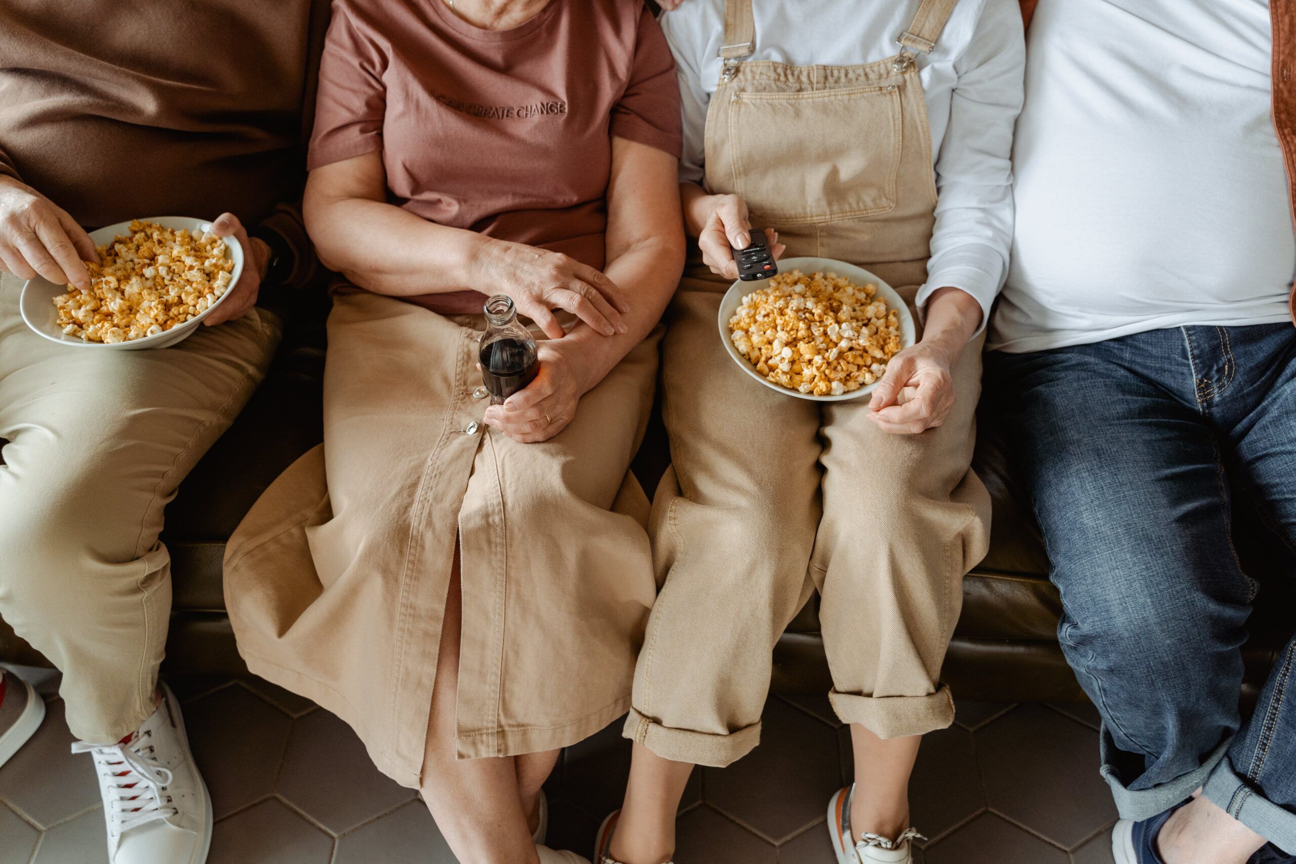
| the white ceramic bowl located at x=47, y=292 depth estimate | 129cm |
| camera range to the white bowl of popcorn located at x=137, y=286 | 128cm |
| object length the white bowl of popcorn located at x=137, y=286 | 28cm |
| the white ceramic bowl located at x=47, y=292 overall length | 28cm |
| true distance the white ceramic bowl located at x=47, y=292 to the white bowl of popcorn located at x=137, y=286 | 12cm |
